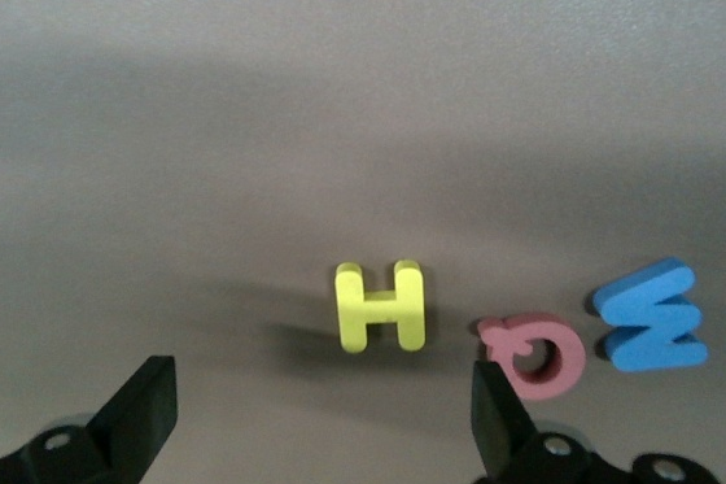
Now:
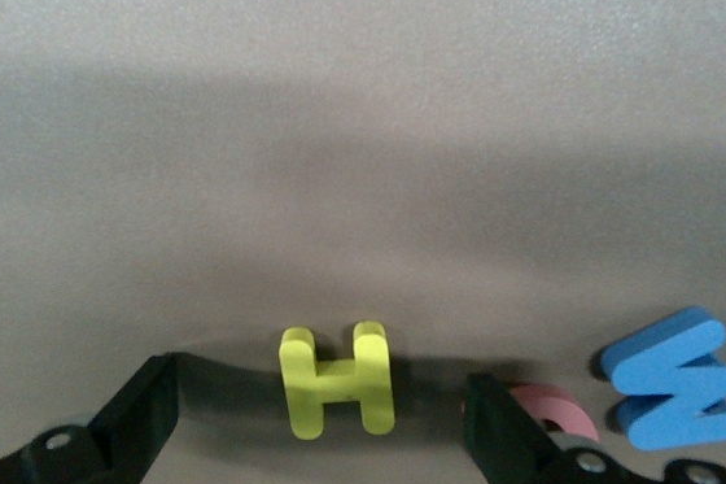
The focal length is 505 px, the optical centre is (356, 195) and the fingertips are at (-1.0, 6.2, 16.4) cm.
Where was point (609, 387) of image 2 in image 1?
[599, 320]
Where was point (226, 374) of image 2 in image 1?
[288, 297]
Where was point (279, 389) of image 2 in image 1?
[331, 312]
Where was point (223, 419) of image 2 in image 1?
[282, 335]
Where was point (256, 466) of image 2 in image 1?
[307, 380]
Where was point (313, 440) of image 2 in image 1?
[358, 353]
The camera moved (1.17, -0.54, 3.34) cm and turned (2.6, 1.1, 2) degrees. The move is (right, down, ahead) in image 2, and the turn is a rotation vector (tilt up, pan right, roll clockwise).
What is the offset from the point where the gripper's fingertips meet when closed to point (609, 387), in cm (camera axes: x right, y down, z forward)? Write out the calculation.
Match in image 1: (599, 320)
Lens distortion: small
Corrected for the turn = (599, 320) rotated by (-2.6, -1.1, -2) degrees = (595, 335)
Parallax in y = 335 - 387 = -52 px
Pixels from centre = 335 - 195 = 140 px
Depth = (focal length × move down - pixels from centre × move ahead) / parallax = (505 × (-0.54) - 140 × 3.34) / (-52) = (-272.7 - 467.6) / (-52) = -740.3 / (-52) = 14.2 cm
Right of the camera = (x - centre x) × depth / focal length = (609 - 356) × 14.2 / 505 = 7.1 cm
Down from the camera = (y - centre y) × depth / focal length = (387 - 195) × 14.2 / 505 = 5.4 cm
From the fingertips = (right, down, depth) - fingertips = (7.1, 5.4, 14.2) - (-1.0, 6.2, 16.4) = (8.1, -0.8, -2.2) cm
Between the fingers? no
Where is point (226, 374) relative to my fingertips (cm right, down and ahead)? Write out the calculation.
Match in image 1: (288, 297)
Lens distortion: small
Corrected for the turn = (288, 297) rotated by (-2.6, -1.1, -2) degrees = (281, 324)
Parallax in x = 281 - 226 = 55 px
Pixels from centre = 281 - 356 = -75 px
Depth = (focal length × move right - pixels from centre × move ahead) / parallax = (505 × 1.17 - (-75) × 3.34) / 55 = (590.85 - (-250.5)) / 55 = 841.35 / 55 = 15.3 cm
Right of the camera = (x - centre x) × depth / focal length = (226 - 356) × 15.3 / 505 = -3.9 cm
Down from the camera = (y - centre y) × depth / focal length = (374 - 195) × 15.3 / 505 = 5.4 cm
From the fingertips = (right, down, depth) - fingertips = (-3.9, 5.4, 15.3) - (-1.0, 6.2, 16.4) = (-2.9, -0.8, -1.1) cm
Between the fingers? maybe
